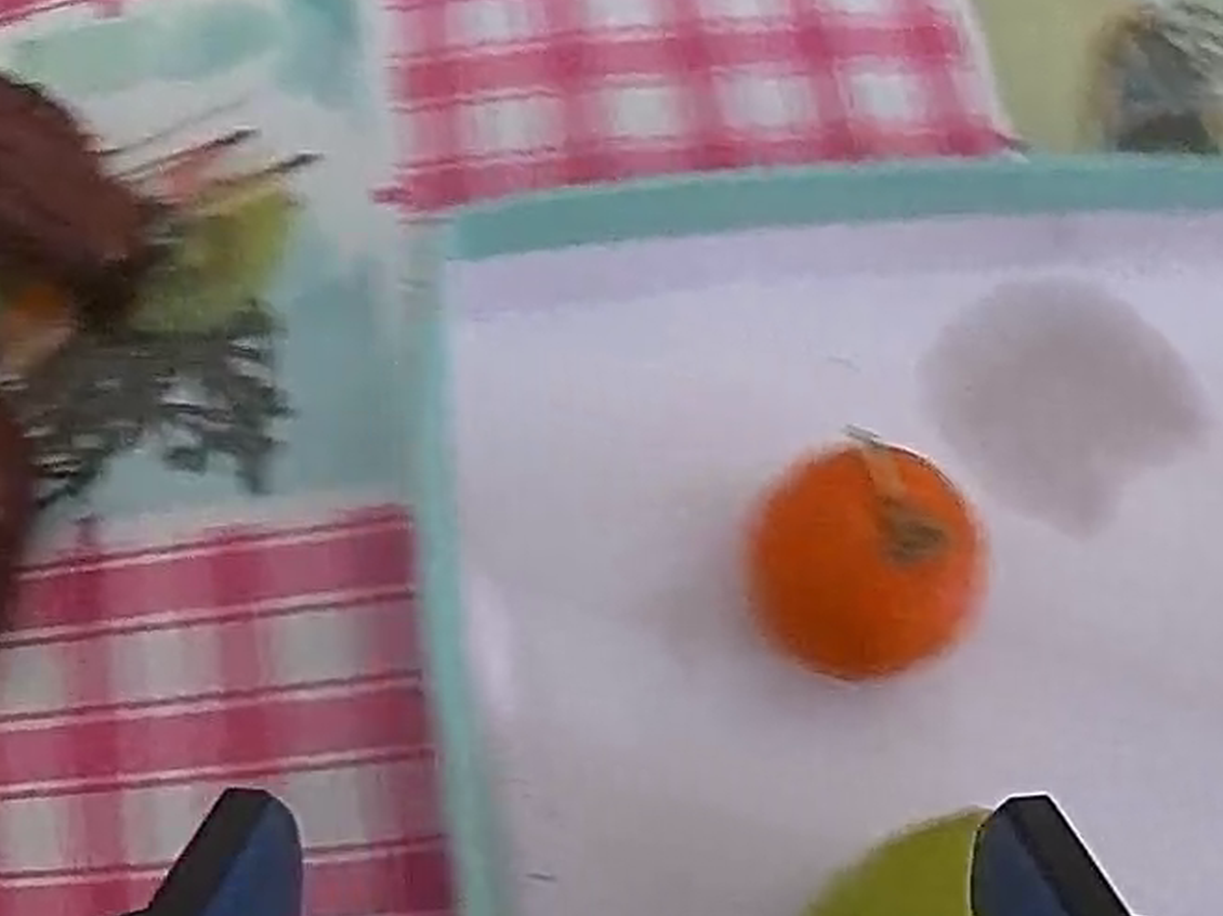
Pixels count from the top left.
Judging by the image, how wide do you think the small orange @ (868,554) is? Answer in a sentence.
The width across the small orange @ (868,554) works out to 3.5 cm.

